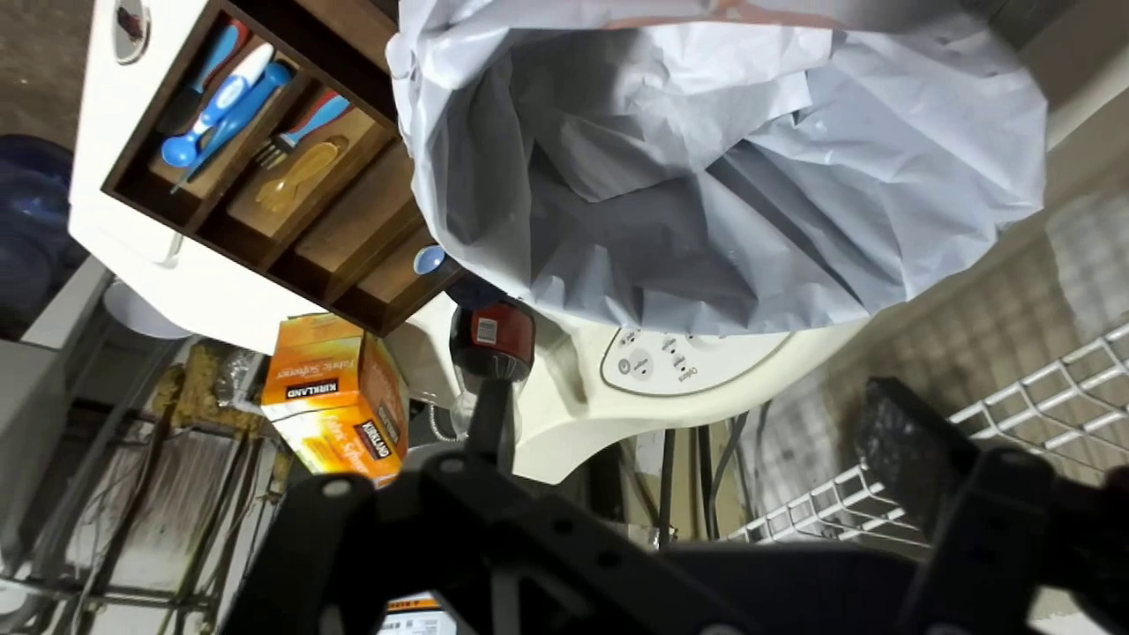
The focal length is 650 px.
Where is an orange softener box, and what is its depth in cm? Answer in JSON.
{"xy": [331, 380], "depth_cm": 68.7}
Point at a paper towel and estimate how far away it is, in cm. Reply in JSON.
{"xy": [697, 98], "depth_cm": 42.1}
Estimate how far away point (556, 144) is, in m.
0.41
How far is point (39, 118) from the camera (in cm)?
158.5
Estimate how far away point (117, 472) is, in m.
1.76
